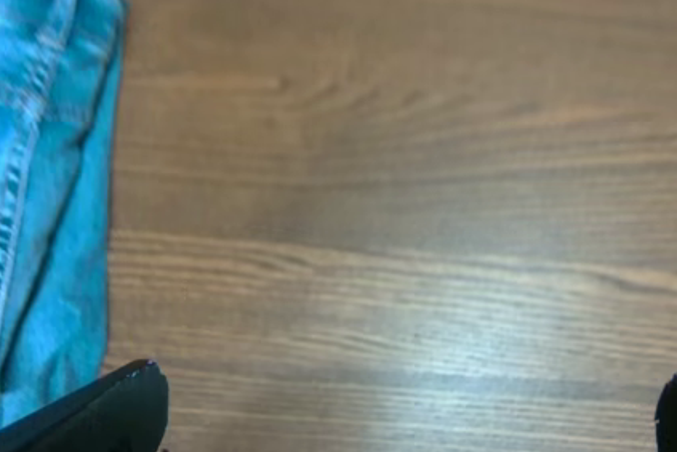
Q: sideways move needed to align with the jeans at (10,29)? Use a full sentence.
A: Measured sideways from the fingers, the position of the jeans at (10,29) is 23.6 cm to the left.
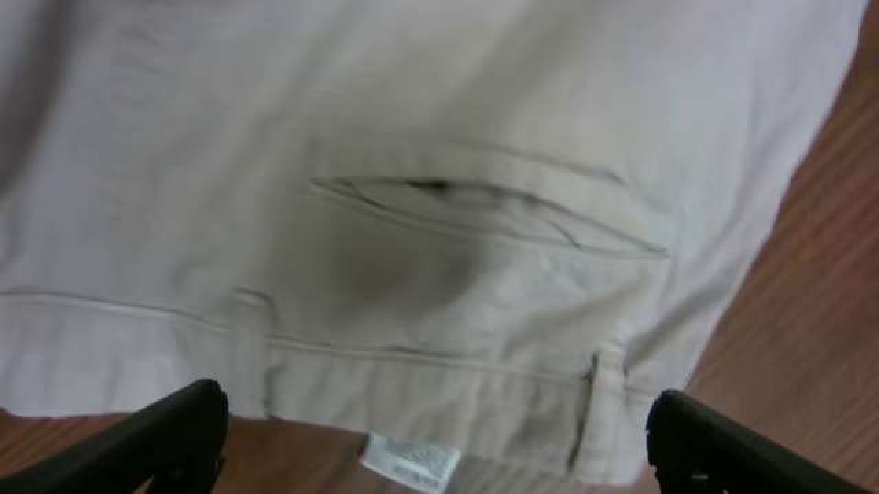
Q: sideways move needed to align with the white label at (416,464)? Use a full sentence.
A: Measured sideways from the fingers, the position of the white label at (416,464) is 0.9 cm to the left.
